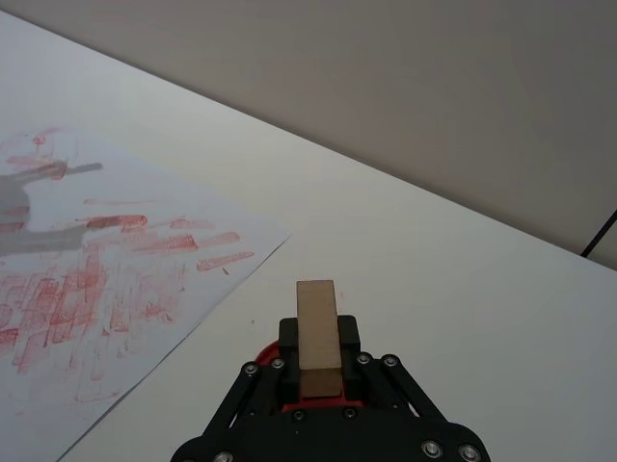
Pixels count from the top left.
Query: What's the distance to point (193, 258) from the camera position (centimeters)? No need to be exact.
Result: approximately 26 cm
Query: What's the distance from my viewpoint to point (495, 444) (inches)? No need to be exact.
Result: approximately 8 in
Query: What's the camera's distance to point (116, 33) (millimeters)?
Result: approximately 494 mm
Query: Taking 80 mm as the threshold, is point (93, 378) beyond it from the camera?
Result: yes
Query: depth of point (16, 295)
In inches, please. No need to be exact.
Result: approximately 9 in
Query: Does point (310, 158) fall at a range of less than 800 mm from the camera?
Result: yes
